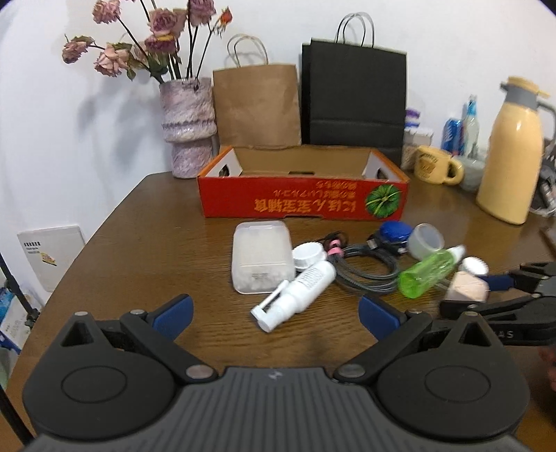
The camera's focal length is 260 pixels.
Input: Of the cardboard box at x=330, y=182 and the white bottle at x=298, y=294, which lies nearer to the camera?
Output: The white bottle.
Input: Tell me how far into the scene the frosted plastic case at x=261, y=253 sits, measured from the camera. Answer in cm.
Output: ~26.5 cm.
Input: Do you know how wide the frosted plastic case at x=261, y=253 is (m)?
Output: ~0.062 m.
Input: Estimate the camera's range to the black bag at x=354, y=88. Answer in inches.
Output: ~20.5 in.
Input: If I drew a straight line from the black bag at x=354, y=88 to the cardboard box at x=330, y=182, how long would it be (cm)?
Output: ~32.3 cm.
